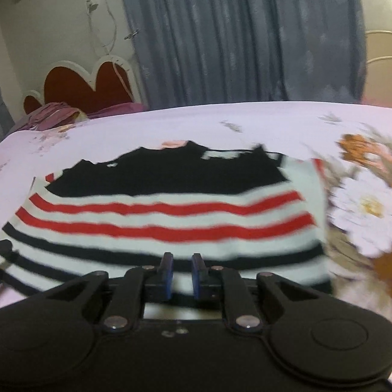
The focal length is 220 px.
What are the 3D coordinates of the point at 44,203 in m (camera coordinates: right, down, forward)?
(-0.261, 0.010, 0.324)

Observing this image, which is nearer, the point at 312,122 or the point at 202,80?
the point at 312,122

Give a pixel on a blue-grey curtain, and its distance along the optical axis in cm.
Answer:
[242, 51], 124.8 cm

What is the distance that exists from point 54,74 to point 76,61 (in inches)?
11.32

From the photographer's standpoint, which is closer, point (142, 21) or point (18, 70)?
point (142, 21)

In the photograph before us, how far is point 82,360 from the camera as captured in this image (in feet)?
0.118

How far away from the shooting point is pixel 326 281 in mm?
163

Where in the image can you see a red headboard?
(82, 87)

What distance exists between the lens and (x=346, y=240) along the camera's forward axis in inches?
7.86

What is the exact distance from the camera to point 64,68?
148.8cm

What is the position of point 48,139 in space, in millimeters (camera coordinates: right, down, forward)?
(-464, -187, 585)

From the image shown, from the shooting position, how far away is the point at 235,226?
0.758 feet

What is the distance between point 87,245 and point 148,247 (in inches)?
3.29

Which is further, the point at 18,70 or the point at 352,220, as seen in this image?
the point at 18,70

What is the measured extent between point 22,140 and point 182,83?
3.780 ft

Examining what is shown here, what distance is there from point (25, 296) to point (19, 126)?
166.2 cm

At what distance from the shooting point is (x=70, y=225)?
0.276m

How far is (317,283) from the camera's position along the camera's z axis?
0.541ft

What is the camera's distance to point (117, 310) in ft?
0.196
